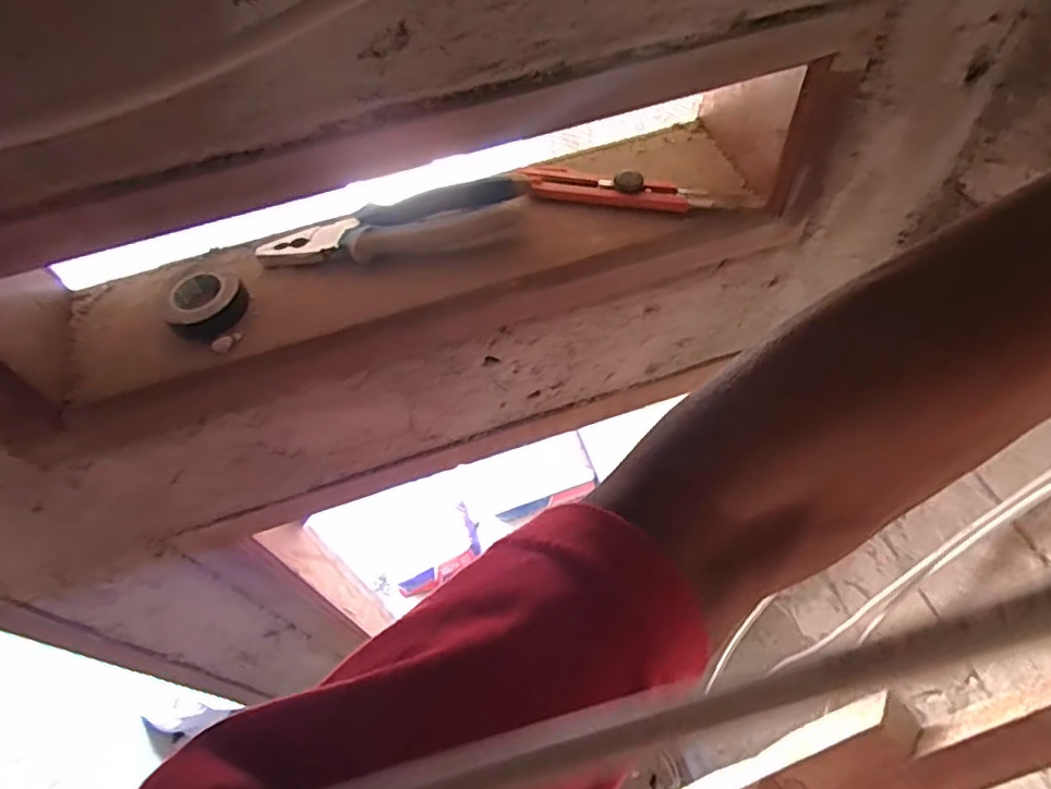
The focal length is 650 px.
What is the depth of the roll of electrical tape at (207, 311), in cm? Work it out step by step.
Opposite edges: (166, 305), (249, 305)
Real size across the line of sight: about 5.8 cm
Size in the image = 249 - 166 = 83 px
Depth = focal length * real size / size in the image = 650 * 5.8 / 83 = 45.4 cm
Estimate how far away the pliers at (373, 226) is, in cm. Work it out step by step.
Opposite edges: (259, 260), (523, 202)
Real size across the line of sight: about 20.1 cm
Size in the image = sqrt((523 - 259)^2 + (260 - 202)^2) = 270 px
Depth = focal length * real size / size in the image = 650 * 20.1 / 270 = 48.4 cm
